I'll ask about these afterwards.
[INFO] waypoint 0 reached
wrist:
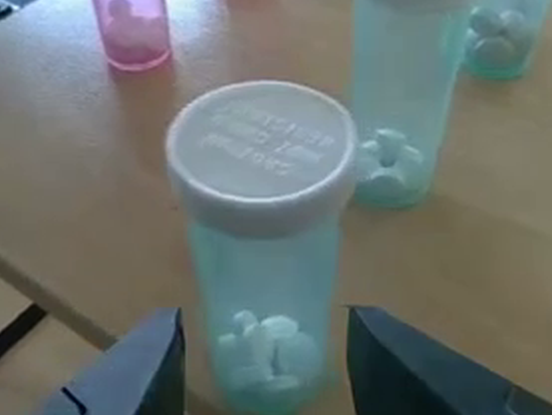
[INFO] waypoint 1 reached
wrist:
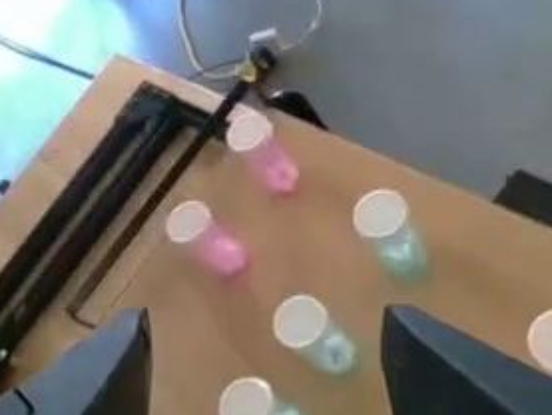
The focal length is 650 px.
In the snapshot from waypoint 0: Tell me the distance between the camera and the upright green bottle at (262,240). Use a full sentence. The distance from the camera to the upright green bottle at (262,240) is 9.2 cm.
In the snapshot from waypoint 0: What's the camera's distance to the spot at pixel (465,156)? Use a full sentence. The estimated depth of the spot at pixel (465,156) from the camera is 17.9 cm.
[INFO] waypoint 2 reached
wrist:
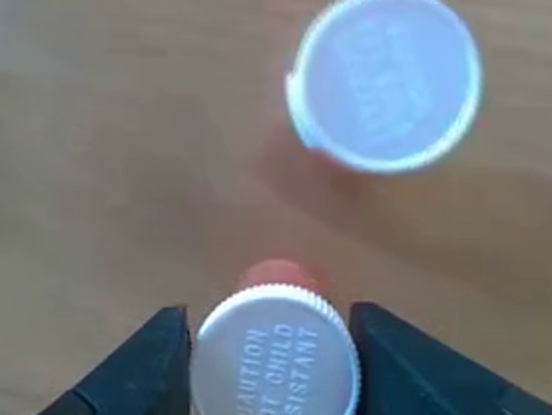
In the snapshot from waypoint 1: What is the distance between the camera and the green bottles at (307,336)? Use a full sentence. Relative to the camera, the green bottles at (307,336) sit at a depth of 30.7 cm.
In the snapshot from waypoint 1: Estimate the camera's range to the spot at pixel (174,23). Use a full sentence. Measured from the camera, the spot at pixel (174,23) is 220.9 cm away.
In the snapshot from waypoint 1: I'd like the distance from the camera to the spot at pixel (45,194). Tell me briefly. The spot at pixel (45,194) sits 75.1 cm from the camera.
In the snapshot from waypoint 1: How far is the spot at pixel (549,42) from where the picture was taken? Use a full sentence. The spot at pixel (549,42) lies at roughly 158.4 cm from the camera.
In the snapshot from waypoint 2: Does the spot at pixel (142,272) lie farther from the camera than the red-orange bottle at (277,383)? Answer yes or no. Yes
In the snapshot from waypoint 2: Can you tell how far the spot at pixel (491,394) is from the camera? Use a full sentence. Along the camera's viewing axis, the spot at pixel (491,394) is 7.5 cm out.
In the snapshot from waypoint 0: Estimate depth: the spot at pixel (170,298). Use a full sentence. The camera is separated from the spot at pixel (170,298) by 14.6 cm.
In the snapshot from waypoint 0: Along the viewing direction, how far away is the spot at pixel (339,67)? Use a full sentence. Along the camera's viewing axis, the spot at pixel (339,67) is 21.1 cm out.
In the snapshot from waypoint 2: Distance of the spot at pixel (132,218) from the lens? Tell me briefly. The spot at pixel (132,218) sits 15.8 cm from the camera.
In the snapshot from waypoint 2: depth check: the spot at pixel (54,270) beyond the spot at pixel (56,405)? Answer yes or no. Yes
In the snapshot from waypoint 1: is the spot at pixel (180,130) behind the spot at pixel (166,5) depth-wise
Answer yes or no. No
